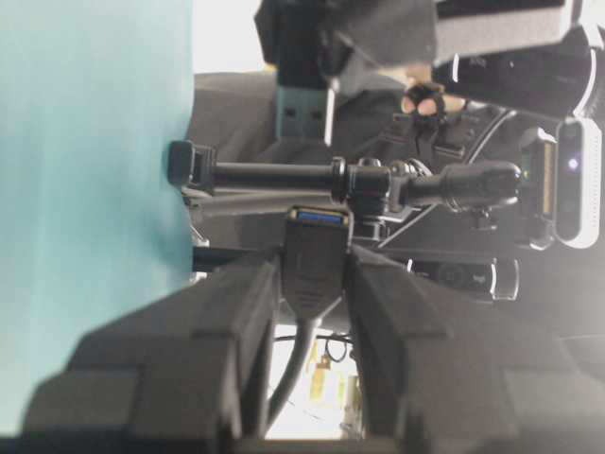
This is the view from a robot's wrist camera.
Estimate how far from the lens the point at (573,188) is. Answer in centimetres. 42.5
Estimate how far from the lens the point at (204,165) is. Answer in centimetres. 50.9
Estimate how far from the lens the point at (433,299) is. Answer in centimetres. 9.9
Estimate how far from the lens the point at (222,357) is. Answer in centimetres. 7.7
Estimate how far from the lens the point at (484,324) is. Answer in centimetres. 8.6
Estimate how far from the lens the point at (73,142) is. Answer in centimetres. 37.6
